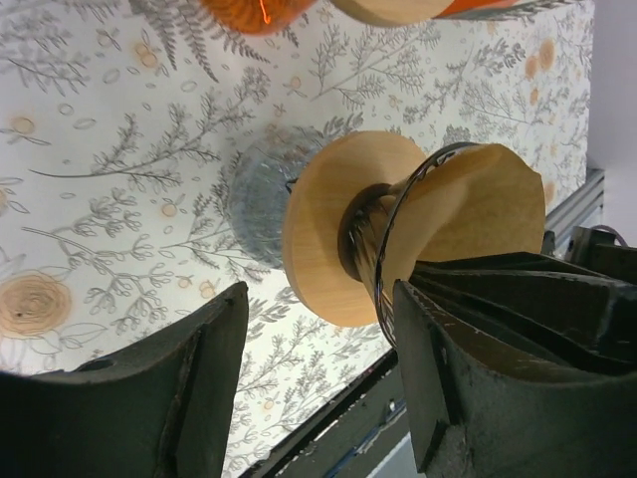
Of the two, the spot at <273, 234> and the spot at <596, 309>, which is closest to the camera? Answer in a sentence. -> Looking at the spot at <273, 234> and the spot at <596, 309>, what sits nearer the lens is the spot at <596, 309>.
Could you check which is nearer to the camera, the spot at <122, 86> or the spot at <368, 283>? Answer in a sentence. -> Between the spot at <122, 86> and the spot at <368, 283>, the one that comes first in depth is the spot at <368, 283>.
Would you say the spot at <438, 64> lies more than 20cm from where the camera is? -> yes
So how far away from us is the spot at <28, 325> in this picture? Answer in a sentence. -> The distance from the camera to the spot at <28, 325> comes out to 23.0cm.
